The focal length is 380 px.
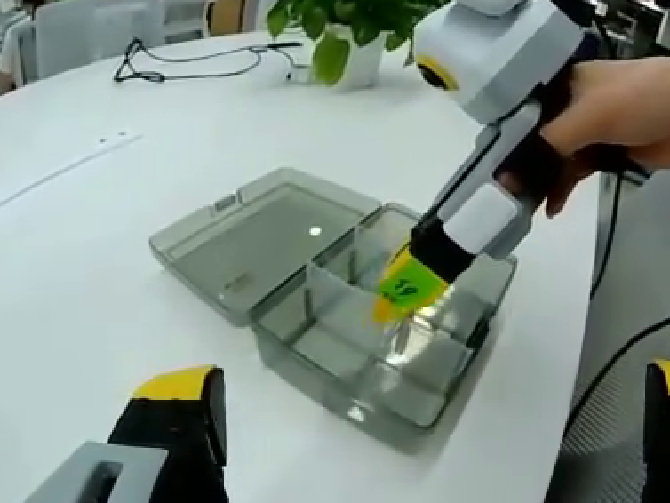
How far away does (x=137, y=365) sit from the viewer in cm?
21.8

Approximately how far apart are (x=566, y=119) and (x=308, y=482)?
221mm

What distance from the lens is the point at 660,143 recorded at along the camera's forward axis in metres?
0.122

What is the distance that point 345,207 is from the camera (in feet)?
1.065

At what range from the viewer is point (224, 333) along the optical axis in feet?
0.813

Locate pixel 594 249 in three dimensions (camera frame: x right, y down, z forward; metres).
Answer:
(0.285, 0.005, 0.345)

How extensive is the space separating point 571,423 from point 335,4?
2.232 ft

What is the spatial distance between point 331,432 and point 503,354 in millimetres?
135

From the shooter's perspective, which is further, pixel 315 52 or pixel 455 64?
pixel 315 52

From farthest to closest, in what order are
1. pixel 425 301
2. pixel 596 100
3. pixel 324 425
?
pixel 324 425 → pixel 425 301 → pixel 596 100

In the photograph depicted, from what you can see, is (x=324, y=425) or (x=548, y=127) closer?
(x=548, y=127)

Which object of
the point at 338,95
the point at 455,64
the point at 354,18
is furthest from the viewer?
the point at 338,95

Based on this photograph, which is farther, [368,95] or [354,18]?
[368,95]

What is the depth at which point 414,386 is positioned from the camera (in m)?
0.224

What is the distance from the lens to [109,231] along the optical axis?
0.310 m

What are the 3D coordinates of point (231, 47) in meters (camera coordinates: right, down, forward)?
(-0.325, -0.555, 0.927)

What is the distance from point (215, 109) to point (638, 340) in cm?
61.3

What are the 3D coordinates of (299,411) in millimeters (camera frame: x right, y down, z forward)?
(-25, 94, 209)

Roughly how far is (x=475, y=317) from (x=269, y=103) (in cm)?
48.1

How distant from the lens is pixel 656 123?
11.2 centimetres

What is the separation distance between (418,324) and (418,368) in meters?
0.039

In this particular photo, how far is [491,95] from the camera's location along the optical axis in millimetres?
143

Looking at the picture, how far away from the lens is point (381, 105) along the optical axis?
2.068 feet
